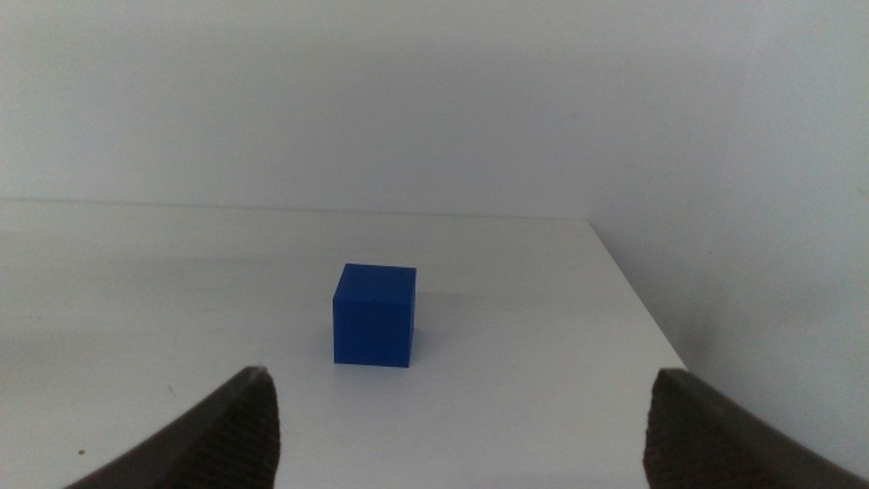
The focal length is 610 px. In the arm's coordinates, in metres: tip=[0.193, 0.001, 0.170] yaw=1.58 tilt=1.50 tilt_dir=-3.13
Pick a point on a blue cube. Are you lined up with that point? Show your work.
Blue cube: pixel (372, 300)
Where the gripper would land if it went straight down: below the picture
Error right in the picture ~ -0.038 m
Error up in the picture ~ 0.247 m
Picture right, in the arm's axes = (cos(yaw), sin(yaw)) = (cos(1.58), sin(1.58)) = (-0.009, 1.000)
Picture up, in the arm's axes = (-sin(yaw), cos(yaw)) = (-1.000, -0.009)
Move = error right * picture right + error up * picture up = -0.038 * (-0.009, 1.000) + 0.247 * (-1.000, -0.009) = (-0.247, -0.040) m
Goal = tip + move = (0.193, 0.001) + (-0.247, -0.040) = (-0.054, -0.039) m
Length of the move = sqrt((-0.247)**2 + (-0.040)**2) = 0.250 m
Lined up (within 0.02 m)? 0.250 >= 0.02, so no
